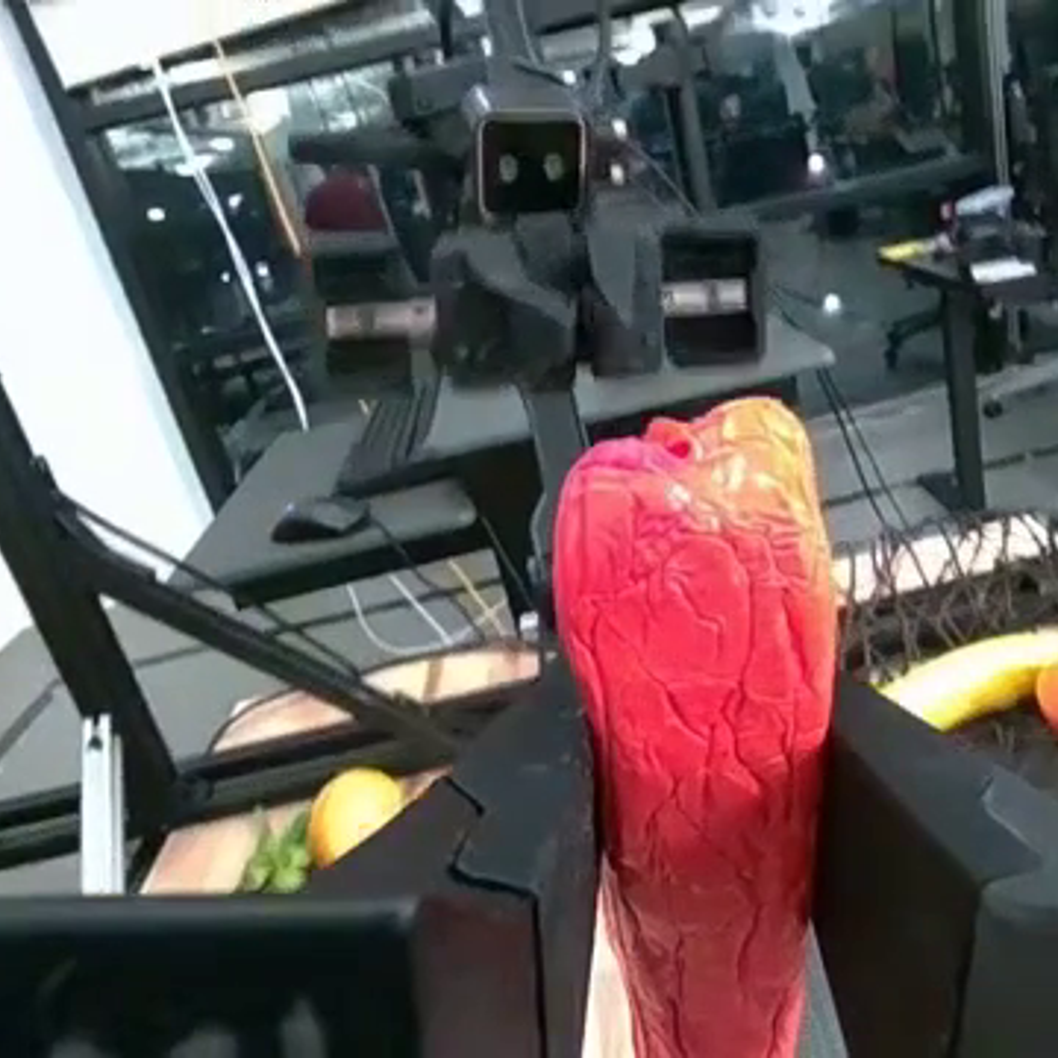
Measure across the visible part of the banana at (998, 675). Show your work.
True size ≈ 4.6 cm
Opposite edges: (986, 640), (1010, 709)
Size in the image = √((1010 - 986)² + (709 - 640)²) = 73 px
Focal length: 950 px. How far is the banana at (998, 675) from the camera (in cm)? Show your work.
Distance from the camera = focal length · true size / size in the image = 950 · 4.6 / 73 = 59.9 cm
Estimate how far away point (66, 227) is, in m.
3.32
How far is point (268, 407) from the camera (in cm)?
370.1
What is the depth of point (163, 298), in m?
3.54
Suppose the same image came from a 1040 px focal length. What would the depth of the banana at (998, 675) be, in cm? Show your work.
Distance from the camera = focal length · true size / size in the image = 1040 · 4.6 / 73 = 65.5 cm
